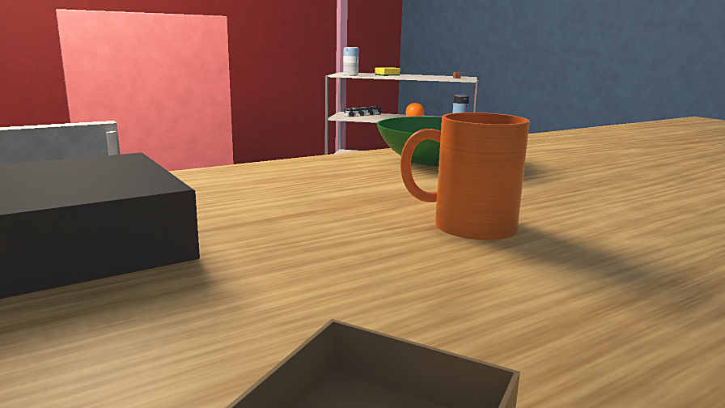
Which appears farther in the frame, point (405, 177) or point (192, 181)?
point (192, 181)

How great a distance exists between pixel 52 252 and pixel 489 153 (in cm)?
33.7

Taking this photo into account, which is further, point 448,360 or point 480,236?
point 480,236

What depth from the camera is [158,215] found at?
40.5cm

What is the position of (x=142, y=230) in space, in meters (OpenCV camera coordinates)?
(-0.160, 0.019, 0.401)

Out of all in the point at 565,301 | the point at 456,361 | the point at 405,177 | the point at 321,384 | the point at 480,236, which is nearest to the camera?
the point at 456,361

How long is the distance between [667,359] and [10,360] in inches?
14.12

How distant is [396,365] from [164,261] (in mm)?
225

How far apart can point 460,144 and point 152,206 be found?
253 millimetres

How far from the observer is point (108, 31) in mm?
2333

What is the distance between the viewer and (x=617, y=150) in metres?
0.907

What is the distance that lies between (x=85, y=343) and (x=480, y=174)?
1.050 feet

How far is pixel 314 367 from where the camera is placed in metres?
0.268

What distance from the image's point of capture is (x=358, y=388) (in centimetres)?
27.3

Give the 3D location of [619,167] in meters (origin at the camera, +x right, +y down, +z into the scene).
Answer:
(0.364, -0.051, 0.784)

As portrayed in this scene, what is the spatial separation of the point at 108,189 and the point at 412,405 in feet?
0.924

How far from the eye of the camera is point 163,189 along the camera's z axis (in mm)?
416

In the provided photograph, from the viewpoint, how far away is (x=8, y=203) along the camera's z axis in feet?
1.221

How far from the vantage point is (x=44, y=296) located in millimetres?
366

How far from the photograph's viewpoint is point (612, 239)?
0.499 meters

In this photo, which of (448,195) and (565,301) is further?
(448,195)

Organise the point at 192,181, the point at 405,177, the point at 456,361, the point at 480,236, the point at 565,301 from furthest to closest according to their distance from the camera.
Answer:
the point at 192,181 > the point at 405,177 > the point at 480,236 > the point at 565,301 > the point at 456,361

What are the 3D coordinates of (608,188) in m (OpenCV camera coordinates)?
(0.298, -0.019, 0.673)
